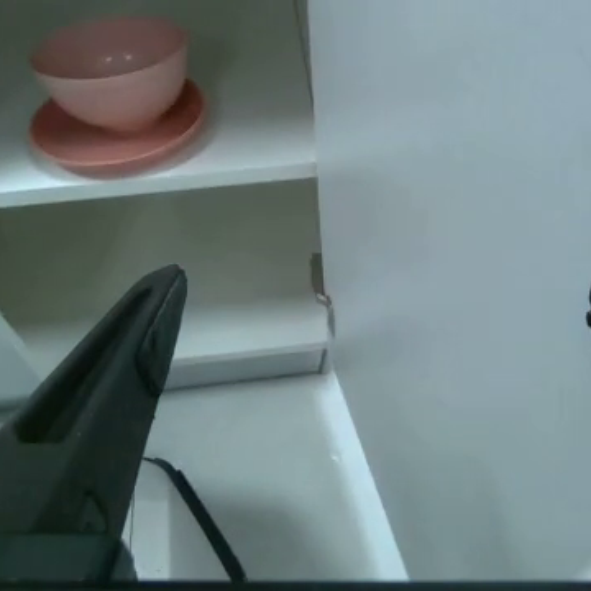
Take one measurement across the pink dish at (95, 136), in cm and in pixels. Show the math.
Real span ≈ 15.6 cm
Edges: (33, 145), (202, 121)
Span in the image = √((202 - 33)² + (145 - 121)²) = 171 px
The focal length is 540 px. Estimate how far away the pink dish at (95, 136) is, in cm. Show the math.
Distance from the camera = focal length × real span / span in the image = 540 × 15.6 / 171 = 49.3 cm
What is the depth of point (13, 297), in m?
0.747
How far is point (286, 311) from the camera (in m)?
0.724
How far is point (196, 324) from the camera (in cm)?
71.7
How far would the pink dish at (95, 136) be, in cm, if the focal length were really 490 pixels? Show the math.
Distance from the camera = focal length × real span / span in the image = 490 × 15.6 / 171 = 44.7 cm
